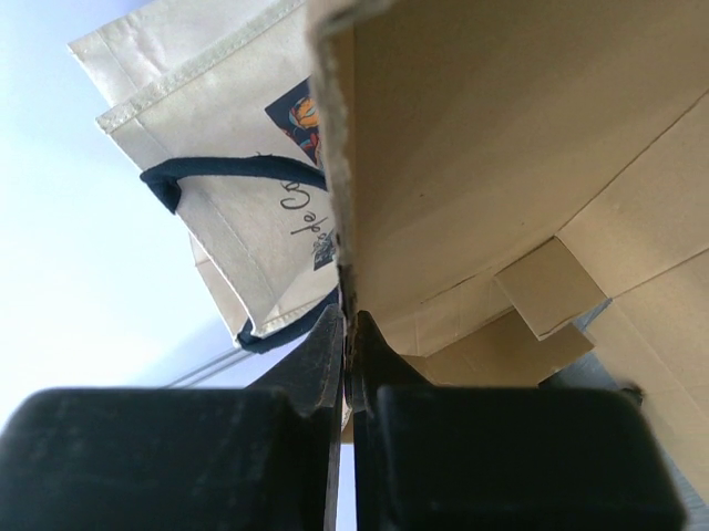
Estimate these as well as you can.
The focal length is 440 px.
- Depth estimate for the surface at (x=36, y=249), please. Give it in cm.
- 57.1 cm.
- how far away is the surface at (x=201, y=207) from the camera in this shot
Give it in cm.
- 29.1 cm.
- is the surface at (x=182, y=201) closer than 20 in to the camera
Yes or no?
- Yes.
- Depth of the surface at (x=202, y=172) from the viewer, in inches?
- 11.1 in.
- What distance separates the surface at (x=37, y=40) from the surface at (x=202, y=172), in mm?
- 292 mm.
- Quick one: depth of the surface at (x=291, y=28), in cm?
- 31.9 cm.
